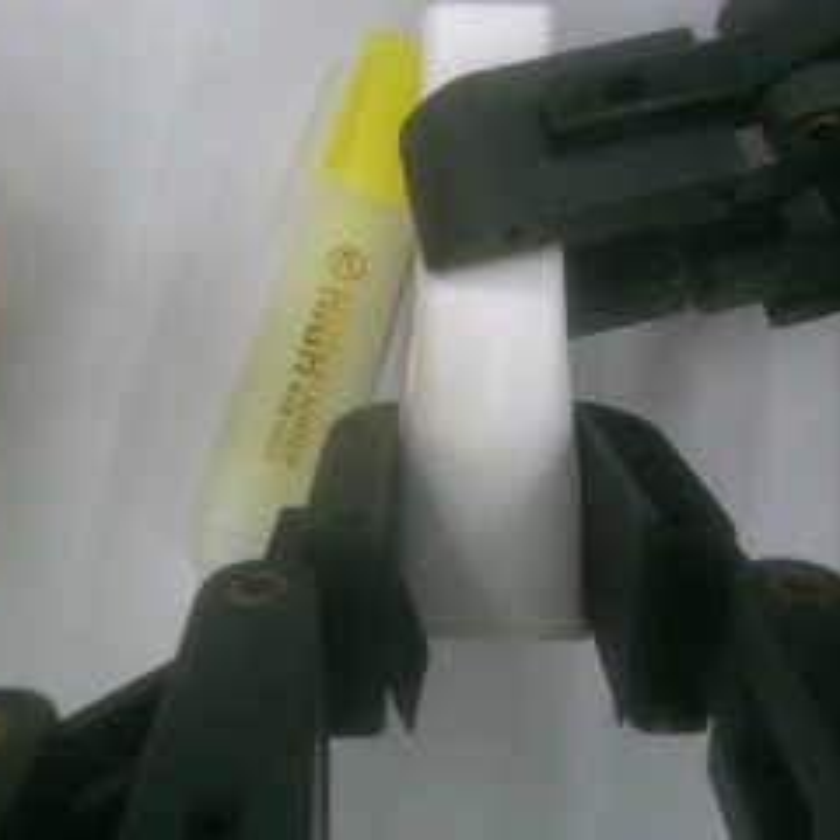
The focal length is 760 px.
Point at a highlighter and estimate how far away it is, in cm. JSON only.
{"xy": [306, 376], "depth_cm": 14.3}
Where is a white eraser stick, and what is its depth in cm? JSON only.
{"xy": [491, 523], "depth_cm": 8.6}
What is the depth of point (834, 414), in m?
0.193
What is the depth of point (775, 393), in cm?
19.0
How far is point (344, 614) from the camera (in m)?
0.071
